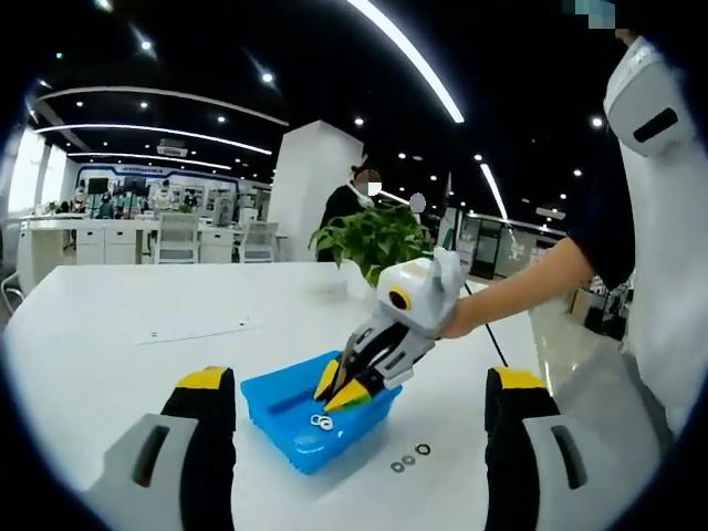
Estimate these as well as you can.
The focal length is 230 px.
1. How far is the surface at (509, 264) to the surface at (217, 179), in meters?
7.356 m.
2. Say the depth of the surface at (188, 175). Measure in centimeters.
423.8 cm.
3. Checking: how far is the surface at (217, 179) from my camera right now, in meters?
4.830 m.
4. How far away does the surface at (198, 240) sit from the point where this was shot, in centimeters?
209.6 cm.
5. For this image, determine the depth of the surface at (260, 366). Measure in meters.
0.329 m.
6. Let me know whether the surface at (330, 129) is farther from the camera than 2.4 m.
Yes.
